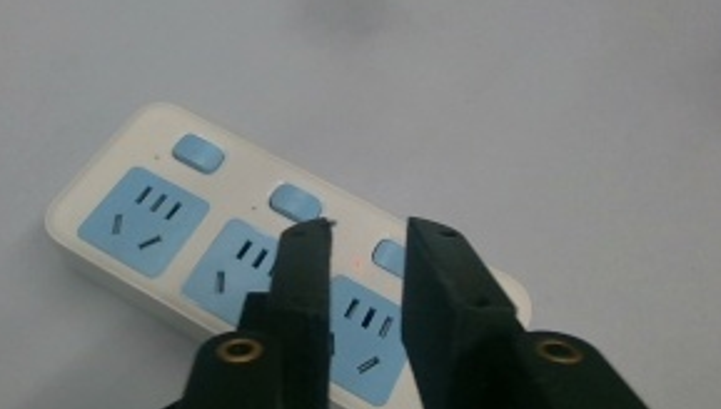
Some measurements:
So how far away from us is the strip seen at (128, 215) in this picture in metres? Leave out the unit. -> 0.184
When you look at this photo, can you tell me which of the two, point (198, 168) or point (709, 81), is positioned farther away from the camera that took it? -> point (709, 81)
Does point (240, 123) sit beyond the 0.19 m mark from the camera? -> Yes.
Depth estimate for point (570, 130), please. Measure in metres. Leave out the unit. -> 0.279
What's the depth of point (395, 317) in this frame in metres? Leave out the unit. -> 0.184
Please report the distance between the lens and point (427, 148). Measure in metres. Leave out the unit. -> 0.259
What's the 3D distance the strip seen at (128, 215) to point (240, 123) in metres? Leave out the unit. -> 0.081
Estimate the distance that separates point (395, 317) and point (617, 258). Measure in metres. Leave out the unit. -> 0.120
